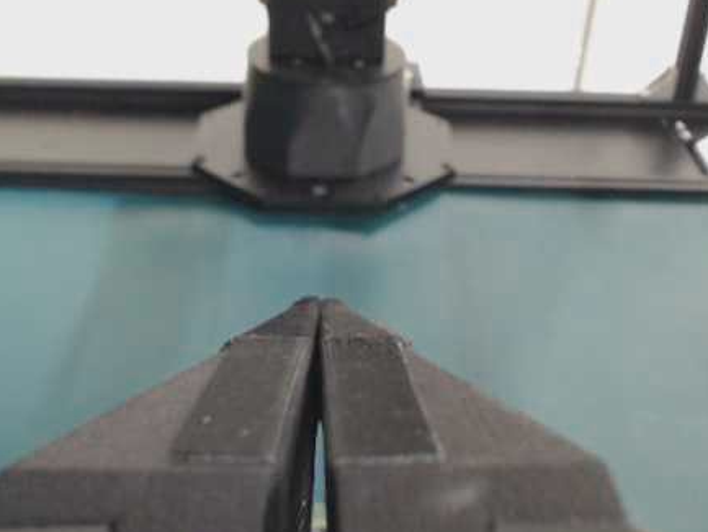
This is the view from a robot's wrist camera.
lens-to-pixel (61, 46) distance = 149.1 cm
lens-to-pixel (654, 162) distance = 85.6 cm
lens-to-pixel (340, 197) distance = 74.7 cm
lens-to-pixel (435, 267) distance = 71.4 cm
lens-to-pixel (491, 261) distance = 72.2 cm
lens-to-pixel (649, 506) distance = 51.9 cm
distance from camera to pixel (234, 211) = 76.8 cm
